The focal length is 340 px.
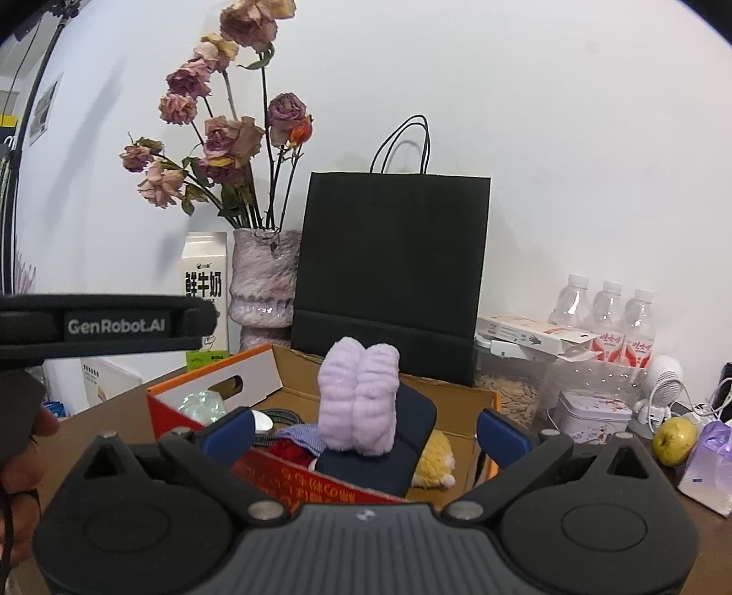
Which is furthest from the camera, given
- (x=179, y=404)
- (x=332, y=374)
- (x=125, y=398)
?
(x=125, y=398)

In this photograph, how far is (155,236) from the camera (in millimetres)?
690

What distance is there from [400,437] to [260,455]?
0.369 feet

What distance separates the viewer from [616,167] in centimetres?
39.5

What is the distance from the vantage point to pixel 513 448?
98mm

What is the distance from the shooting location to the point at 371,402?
0.224 m

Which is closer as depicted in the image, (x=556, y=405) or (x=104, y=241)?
(x=556, y=405)

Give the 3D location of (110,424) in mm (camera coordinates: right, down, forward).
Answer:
(-327, 119, 330)

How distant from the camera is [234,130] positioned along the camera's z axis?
0.352 metres

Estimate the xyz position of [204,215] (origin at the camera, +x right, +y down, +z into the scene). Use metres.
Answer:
(-0.345, -0.243, 0.635)

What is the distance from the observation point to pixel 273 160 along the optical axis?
1.314ft

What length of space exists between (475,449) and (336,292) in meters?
0.272

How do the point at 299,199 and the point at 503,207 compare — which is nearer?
the point at 503,207

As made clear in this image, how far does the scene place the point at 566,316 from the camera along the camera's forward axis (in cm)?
44.8

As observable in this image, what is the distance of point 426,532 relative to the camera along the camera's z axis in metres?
0.050

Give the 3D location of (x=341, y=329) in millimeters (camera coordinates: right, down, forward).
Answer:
(-35, -1, 465)

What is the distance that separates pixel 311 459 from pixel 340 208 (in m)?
0.320

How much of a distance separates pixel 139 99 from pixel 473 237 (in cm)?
99.3

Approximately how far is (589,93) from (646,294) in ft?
1.153

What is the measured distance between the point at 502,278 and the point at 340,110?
0.403 m

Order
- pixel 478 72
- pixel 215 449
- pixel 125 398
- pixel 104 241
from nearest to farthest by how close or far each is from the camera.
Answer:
pixel 215 449, pixel 125 398, pixel 478 72, pixel 104 241

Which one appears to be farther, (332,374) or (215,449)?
(332,374)

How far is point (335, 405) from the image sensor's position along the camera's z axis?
227 millimetres
